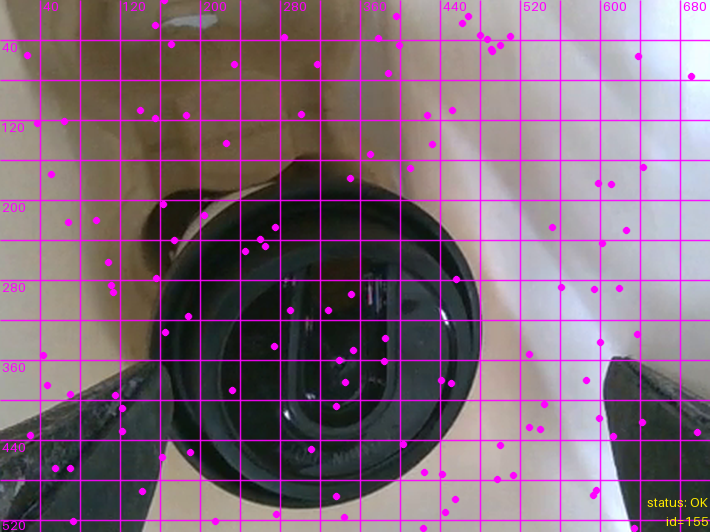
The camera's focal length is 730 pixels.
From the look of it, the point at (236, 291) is 6.1 inches from the camera.
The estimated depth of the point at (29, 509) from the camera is 3.7 inches.
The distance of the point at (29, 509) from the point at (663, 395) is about 3.8 inches.
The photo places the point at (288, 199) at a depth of 6.5 inches.
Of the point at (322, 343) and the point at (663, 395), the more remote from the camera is the point at (322, 343).
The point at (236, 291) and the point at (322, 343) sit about 0.9 inches from each other.
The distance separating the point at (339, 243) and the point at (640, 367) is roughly 2.6 inches.
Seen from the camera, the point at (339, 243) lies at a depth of 6.2 inches.
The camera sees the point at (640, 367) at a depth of 5.3 inches.
